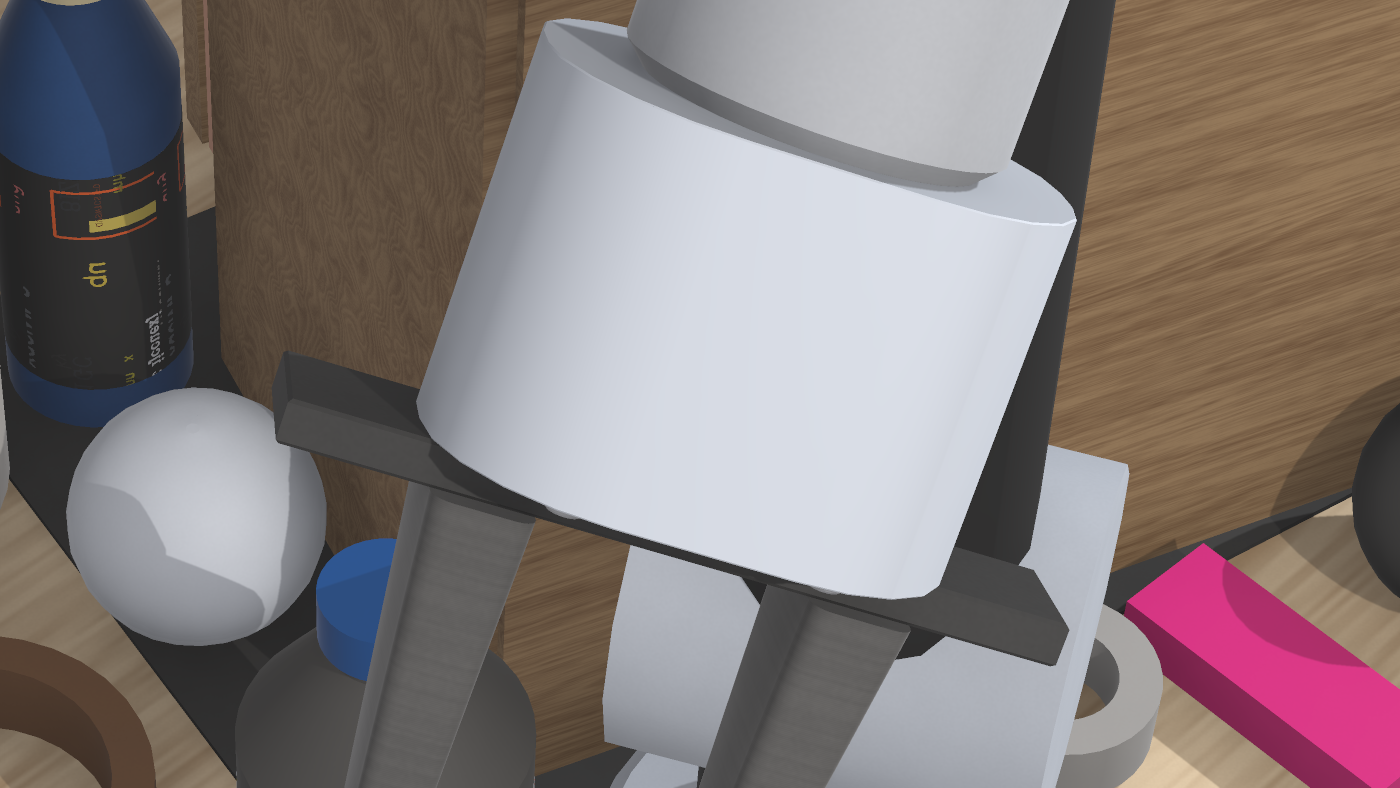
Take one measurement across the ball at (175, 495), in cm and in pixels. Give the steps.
Actual size ≈ 6.6 cm
Opposite edges: (110, 420), (280, 615)
Apparent size = √((280 − 110)² + (615 − 420)²) = 259 px
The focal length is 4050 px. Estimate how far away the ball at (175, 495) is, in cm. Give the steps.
Distance = focal length × actual size ÷ apparent size = 4050 × 6.6 ÷ 259 = 103.2 cm
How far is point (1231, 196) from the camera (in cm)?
100.3
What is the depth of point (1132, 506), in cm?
107.8
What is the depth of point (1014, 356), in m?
0.499
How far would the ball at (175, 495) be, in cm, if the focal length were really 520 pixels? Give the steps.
Distance = focal length × actual size ÷ apparent size = 520 × 6.6 ÷ 259 = 13.3 cm
